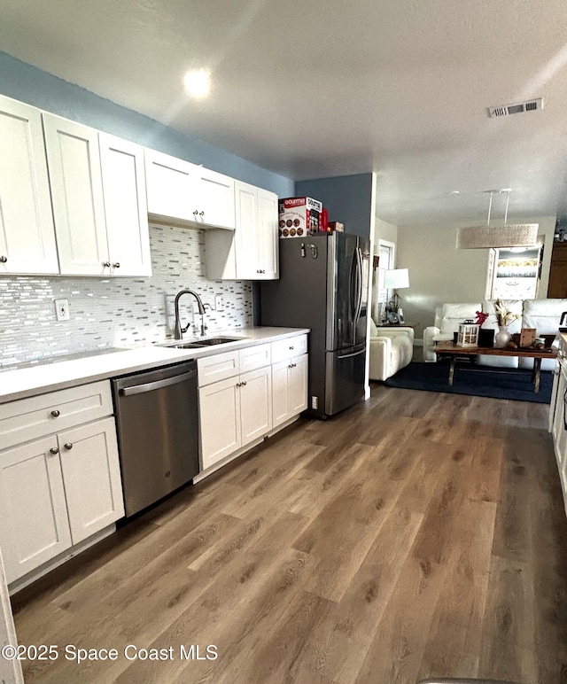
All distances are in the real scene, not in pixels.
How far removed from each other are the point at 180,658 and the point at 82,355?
1522 mm

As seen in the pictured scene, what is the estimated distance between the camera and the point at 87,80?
80.4 inches

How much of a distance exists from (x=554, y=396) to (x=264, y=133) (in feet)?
10.4

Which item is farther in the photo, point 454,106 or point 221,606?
point 454,106

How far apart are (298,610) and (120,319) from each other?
1.91m

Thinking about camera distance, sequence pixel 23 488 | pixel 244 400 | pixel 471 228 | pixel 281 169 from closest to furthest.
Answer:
pixel 23 488, pixel 244 400, pixel 281 169, pixel 471 228

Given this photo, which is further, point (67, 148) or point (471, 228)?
point (471, 228)

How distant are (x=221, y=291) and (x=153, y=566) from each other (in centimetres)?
217

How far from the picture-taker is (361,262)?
11.7 ft

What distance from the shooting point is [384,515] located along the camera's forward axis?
210 centimetres

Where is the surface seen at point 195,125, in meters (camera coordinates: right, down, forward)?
(-0.62, -1.52, 2.62)

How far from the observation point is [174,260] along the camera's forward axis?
2.81 metres

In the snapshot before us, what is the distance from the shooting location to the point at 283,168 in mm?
3645

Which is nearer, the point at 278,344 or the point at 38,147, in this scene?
the point at 38,147

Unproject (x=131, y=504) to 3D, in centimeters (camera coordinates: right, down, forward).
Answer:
(-80, 85, 196)

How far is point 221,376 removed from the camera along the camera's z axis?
8.16 ft

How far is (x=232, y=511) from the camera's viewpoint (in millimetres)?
2141

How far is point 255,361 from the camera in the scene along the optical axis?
2.81m

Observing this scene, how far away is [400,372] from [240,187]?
352 cm

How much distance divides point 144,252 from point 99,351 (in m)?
0.66

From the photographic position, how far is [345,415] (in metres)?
3.66

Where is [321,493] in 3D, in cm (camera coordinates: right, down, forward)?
(23, 94, 231)

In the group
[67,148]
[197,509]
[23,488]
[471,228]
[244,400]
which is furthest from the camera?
[471,228]
